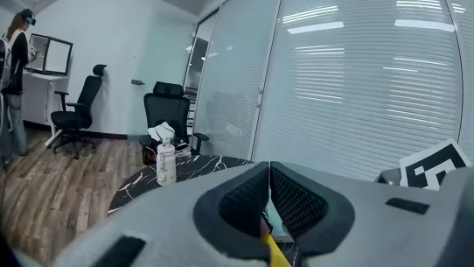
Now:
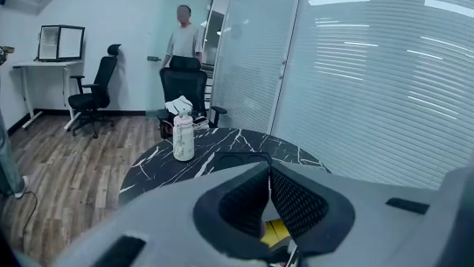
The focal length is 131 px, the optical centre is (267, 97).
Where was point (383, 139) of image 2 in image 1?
[360, 156]
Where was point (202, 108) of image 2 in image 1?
[184, 135]
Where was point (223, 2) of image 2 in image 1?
[207, 30]
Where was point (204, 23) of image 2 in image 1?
[189, 47]
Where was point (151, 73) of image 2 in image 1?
[135, 97]
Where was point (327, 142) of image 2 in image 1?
[308, 163]
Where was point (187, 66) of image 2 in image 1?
[170, 93]
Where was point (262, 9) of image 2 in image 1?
[243, 38]
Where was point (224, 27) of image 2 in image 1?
[208, 53]
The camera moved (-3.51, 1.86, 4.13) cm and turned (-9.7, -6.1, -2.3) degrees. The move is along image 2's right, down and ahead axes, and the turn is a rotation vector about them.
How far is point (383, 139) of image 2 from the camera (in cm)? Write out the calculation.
Match in image 1: (360, 156)
Lens distortion: too large to triangulate
Depth ~ 45.5 cm
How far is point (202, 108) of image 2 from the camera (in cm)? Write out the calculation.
Match in image 1: (184, 135)
Lens distortion: too large to triangulate
Depth ~ 143.6 cm
